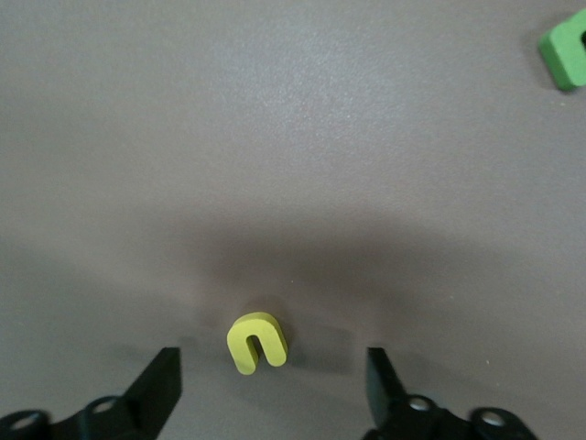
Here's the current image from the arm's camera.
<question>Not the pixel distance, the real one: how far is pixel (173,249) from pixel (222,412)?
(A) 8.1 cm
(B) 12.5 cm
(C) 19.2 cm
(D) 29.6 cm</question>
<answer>(A) 8.1 cm</answer>
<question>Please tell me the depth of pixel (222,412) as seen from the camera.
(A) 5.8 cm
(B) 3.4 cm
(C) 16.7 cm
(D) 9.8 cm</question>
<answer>(C) 16.7 cm</answer>
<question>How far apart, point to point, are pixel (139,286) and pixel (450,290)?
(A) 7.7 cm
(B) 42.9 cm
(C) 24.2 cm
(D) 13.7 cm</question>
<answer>(D) 13.7 cm</answer>
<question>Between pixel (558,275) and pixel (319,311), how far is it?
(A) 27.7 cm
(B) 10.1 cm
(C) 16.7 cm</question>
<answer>(B) 10.1 cm</answer>
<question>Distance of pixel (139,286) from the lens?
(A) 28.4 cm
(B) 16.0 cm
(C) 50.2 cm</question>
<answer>(B) 16.0 cm</answer>
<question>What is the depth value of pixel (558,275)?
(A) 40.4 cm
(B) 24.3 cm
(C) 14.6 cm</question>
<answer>(C) 14.6 cm</answer>
